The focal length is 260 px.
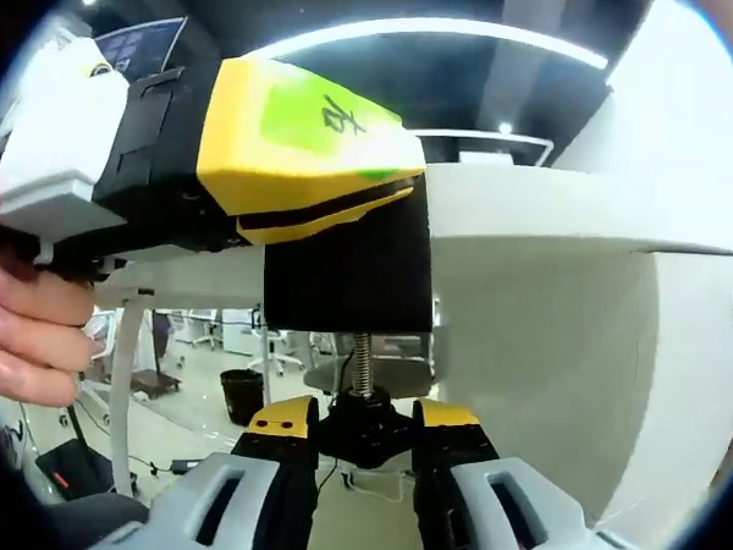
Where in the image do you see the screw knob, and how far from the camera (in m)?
(364, 413), 0.089 m

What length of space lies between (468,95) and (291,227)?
3200 millimetres

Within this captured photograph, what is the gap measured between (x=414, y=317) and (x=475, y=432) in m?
0.048

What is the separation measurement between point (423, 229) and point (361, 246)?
0.058 ft

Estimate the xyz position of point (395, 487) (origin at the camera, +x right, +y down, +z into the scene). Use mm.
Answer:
(104, 788, 716)

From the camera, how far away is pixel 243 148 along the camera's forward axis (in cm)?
3.4

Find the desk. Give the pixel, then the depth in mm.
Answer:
(552, 214), 65 mm

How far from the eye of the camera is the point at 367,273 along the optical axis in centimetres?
7.1

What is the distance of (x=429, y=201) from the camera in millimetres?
72

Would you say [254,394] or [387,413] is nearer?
[387,413]

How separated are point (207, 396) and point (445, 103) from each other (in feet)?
12.126

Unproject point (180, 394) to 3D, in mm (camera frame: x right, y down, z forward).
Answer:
(-1366, 870, 1374)

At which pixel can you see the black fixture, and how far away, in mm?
(346, 274), 72 mm

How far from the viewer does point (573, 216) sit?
6.3 cm

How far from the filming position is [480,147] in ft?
9.802

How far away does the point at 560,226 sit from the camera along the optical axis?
64mm

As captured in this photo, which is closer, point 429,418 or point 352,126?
point 352,126

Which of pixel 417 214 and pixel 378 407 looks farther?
pixel 378 407

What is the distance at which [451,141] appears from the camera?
2.959m

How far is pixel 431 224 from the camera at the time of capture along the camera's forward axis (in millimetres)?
72
